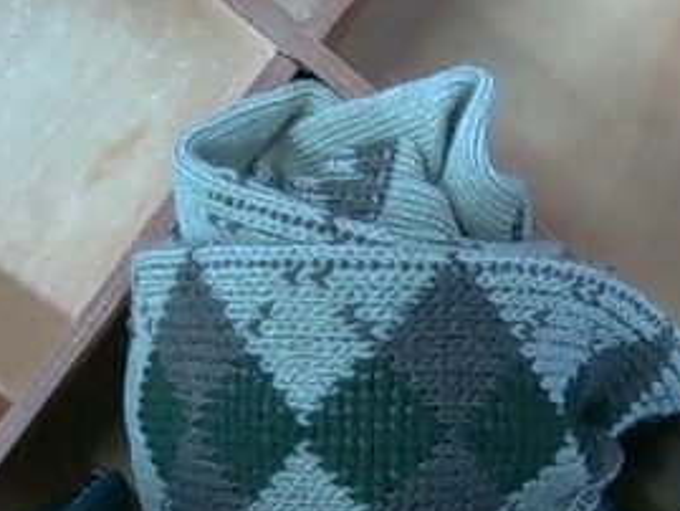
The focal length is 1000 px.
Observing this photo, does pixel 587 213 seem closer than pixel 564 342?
No

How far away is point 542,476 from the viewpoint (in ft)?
0.35

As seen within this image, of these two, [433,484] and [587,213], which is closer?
[433,484]

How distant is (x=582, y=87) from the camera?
0.564 ft

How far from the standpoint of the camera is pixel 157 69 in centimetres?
17.3

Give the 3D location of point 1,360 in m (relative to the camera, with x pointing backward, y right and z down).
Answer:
(-0.181, -0.061, 0.019)

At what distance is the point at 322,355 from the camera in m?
0.10

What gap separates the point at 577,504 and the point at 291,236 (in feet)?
0.14

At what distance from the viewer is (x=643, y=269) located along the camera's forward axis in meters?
0.18

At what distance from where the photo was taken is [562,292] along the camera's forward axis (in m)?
0.10

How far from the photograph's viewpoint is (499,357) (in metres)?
0.10

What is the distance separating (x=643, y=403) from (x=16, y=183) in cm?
11.4

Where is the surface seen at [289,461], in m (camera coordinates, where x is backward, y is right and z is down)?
(-0.104, -0.005, 0.022)

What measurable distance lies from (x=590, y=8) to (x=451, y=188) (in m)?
0.07

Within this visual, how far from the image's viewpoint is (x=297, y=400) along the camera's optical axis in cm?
10.3

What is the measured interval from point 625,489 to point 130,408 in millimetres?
81

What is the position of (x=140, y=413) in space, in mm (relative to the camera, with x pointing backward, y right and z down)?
(-113, -23, 18)

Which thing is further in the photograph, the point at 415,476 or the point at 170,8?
the point at 170,8

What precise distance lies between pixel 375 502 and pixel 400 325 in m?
0.02

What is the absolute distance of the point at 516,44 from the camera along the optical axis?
17.1cm
